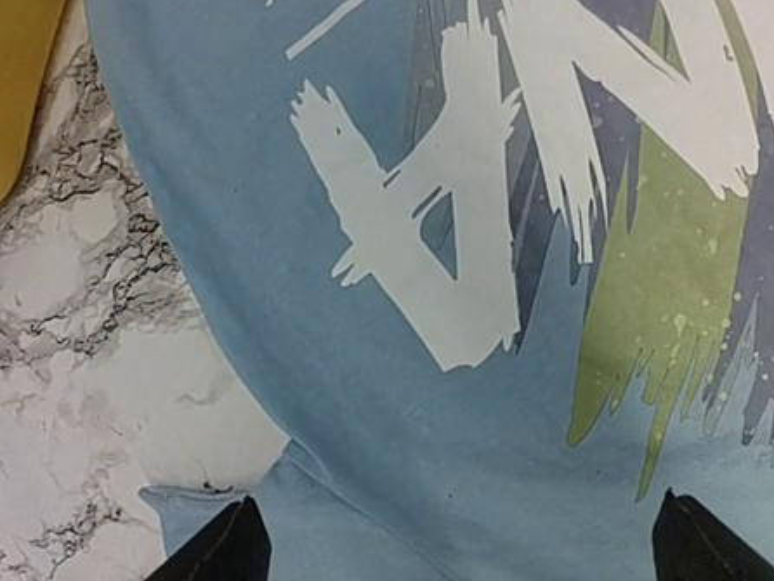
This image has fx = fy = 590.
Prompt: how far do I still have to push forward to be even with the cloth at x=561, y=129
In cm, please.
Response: 12.5

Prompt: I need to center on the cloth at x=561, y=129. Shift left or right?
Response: right

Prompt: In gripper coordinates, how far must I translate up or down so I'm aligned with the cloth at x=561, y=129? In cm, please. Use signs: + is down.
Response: -3.9

